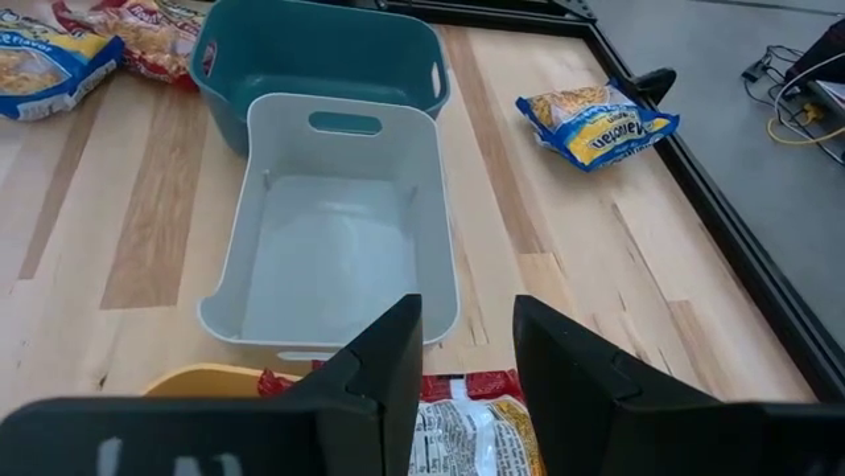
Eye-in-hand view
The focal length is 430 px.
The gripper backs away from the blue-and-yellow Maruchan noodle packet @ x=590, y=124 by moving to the left.
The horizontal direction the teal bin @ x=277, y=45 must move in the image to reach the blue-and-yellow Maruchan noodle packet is right.
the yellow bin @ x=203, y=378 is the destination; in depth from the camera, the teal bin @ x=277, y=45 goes closer
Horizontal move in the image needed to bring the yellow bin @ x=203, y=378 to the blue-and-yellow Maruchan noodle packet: right.
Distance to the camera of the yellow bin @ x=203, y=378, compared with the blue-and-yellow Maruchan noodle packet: closer.
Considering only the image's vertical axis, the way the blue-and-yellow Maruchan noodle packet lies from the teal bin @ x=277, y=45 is down.
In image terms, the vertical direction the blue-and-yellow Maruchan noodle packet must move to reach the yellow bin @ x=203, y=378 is down.
